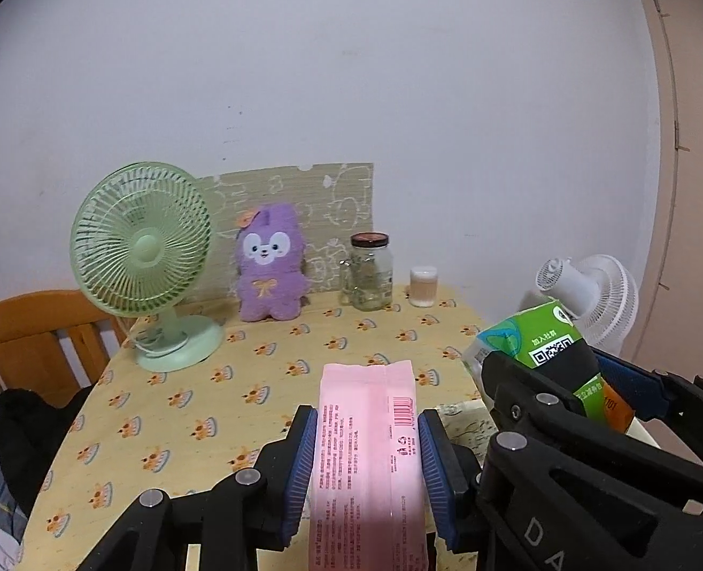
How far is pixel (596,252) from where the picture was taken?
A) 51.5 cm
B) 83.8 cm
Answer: B) 83.8 cm
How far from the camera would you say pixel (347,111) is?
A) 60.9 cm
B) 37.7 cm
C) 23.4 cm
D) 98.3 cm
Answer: A) 60.9 cm
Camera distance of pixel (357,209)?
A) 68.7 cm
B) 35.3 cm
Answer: A) 68.7 cm
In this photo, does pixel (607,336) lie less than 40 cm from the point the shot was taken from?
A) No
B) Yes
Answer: A) No
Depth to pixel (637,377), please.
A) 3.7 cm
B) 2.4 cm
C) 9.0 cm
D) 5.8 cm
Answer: C) 9.0 cm
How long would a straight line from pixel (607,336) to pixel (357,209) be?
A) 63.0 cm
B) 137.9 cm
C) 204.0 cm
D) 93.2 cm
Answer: A) 63.0 cm
